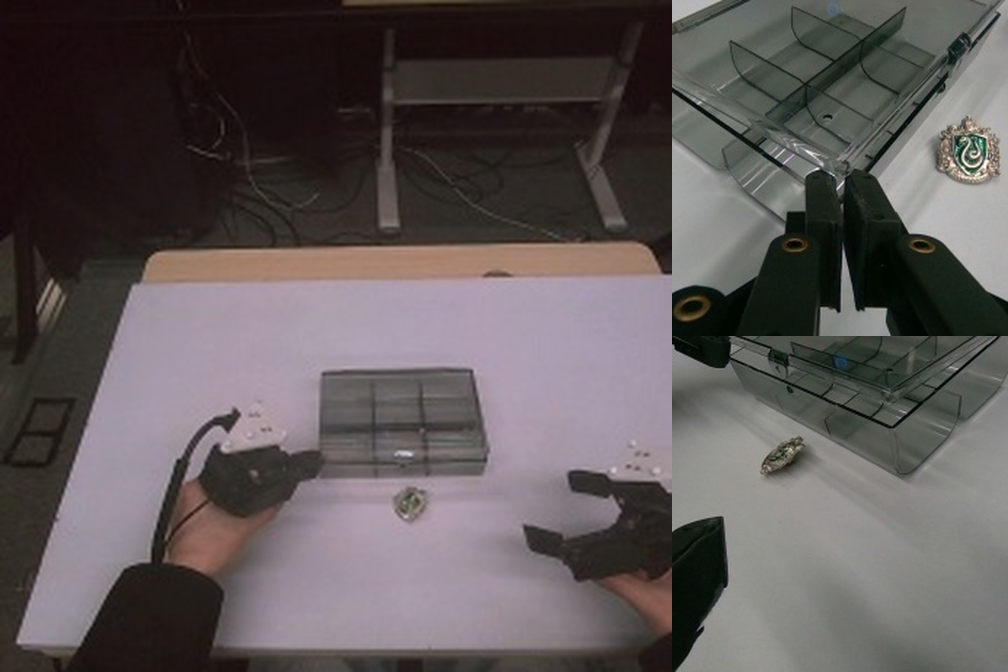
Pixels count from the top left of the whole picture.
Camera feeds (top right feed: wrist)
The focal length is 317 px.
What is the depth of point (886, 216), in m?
0.07
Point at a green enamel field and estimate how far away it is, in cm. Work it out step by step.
Pixel: (970, 149)
Endpoints: (970, 134), (970, 173)
Apparent size = 173 - 134 = 39 px
Actual size ≈ 2.3 cm
Distance from the camera = focal length × actual size / apparent size = 317 × 2.3 / 39 = 18.7 cm
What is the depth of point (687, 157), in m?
0.17
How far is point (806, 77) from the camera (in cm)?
21.6
